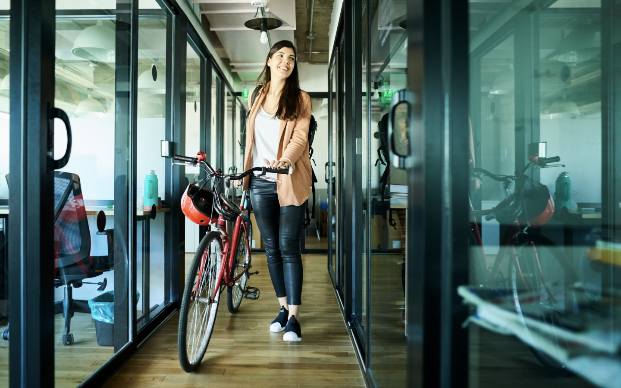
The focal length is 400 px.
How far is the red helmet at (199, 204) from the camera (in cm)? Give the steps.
Endpoints: (205, 187), (193, 222)
Real size ≈ 17.0 cm
Size in the image = √((205 − 193)² + (222 − 187)²) = 37 px
Distance = focal length × real size ÷ size in the image = 400 × 17.0 ÷ 37 = 183.8 cm
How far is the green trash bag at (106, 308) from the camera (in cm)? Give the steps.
Endpoints: (91, 315), (140, 293)
Real size ≈ 23.0 cm
Size in the image = √((140 − 91)² + (315 − 293)²) = 54 px
Distance = focal length × real size ÷ size in the image = 400 × 23.0 ÷ 54 = 170.4 cm
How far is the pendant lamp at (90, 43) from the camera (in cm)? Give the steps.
Endpoints: (71, 49), (115, 49)
Real size ≈ 17.8 cm
Size in the image = 115 − 71 = 44 px
Distance = focal length × real size ÷ size in the image = 400 × 17.8 ÷ 44 = 161.8 cm
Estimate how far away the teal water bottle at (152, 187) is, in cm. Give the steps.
Endpoints: (148, 170), (147, 210)
Real size ≈ 23.1 cm
Size in the image = √((148 − 147)² + (210 − 170)²) = 40 px
Distance = focal length × real size ÷ size in the image = 400 × 23.1 ÷ 40 = 231.0 cm
